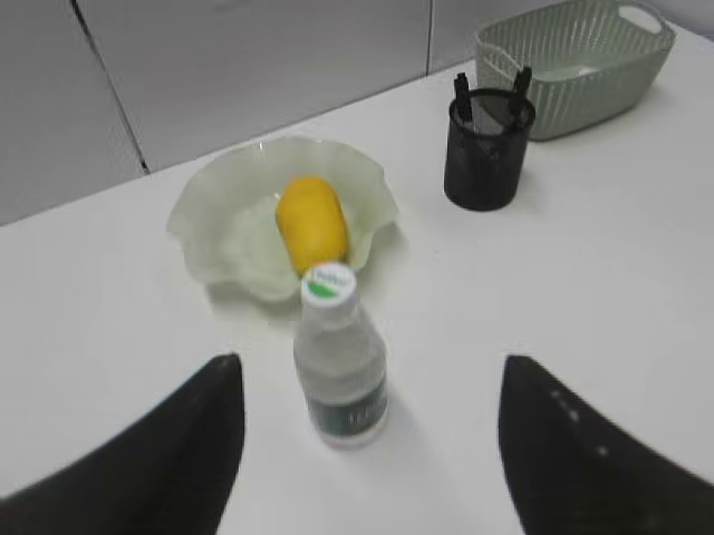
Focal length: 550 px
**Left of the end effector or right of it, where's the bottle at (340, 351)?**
Left.

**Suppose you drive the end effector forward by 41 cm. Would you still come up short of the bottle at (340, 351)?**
Nope.

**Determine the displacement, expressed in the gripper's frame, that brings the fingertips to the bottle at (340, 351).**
Left: 1.3 cm; down: 9.6 cm; forward: 17.8 cm.

